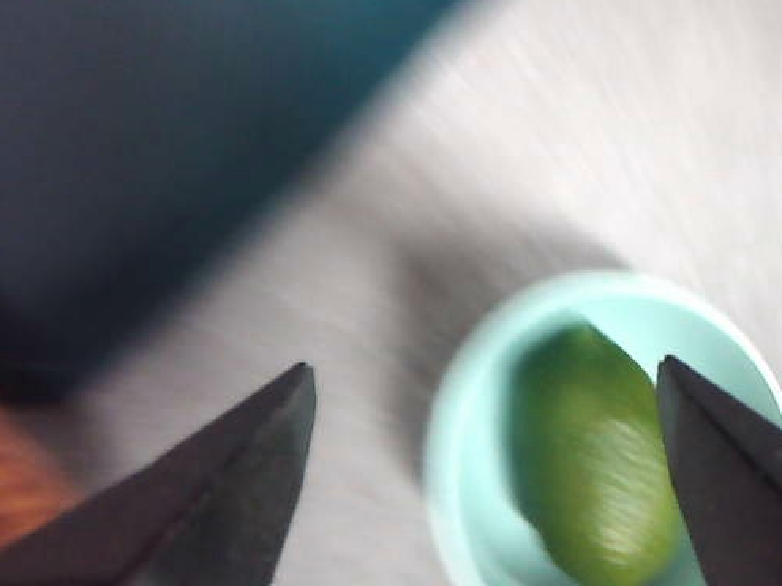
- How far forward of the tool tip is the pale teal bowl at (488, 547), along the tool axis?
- Around 95 mm to go.
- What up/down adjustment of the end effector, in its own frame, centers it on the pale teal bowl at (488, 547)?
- It's 134 mm down.
